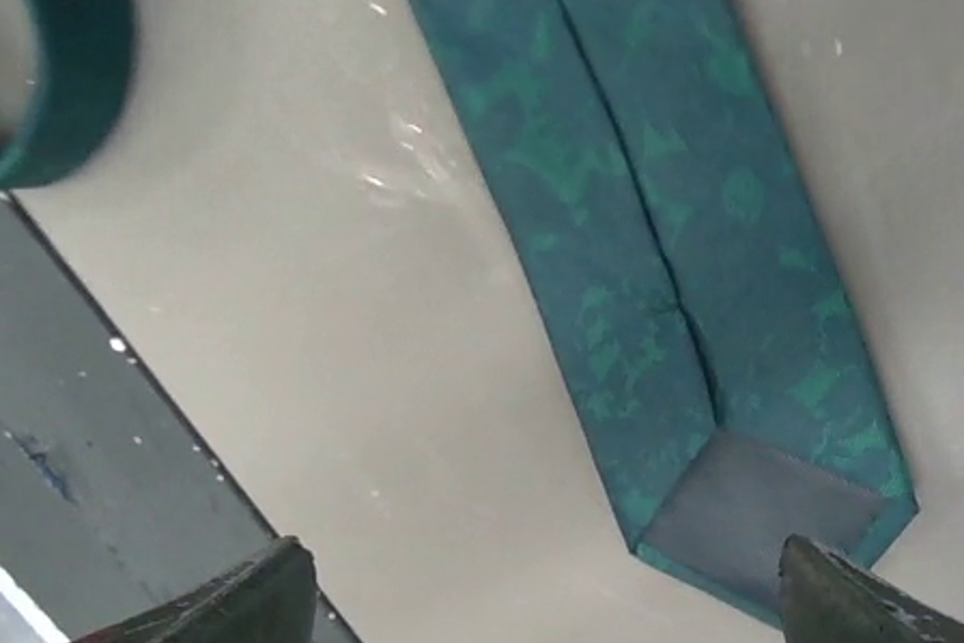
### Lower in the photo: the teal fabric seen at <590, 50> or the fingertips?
The fingertips.

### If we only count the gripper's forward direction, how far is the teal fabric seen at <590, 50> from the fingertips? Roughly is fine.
Around 11 cm.

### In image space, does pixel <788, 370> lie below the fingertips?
No.

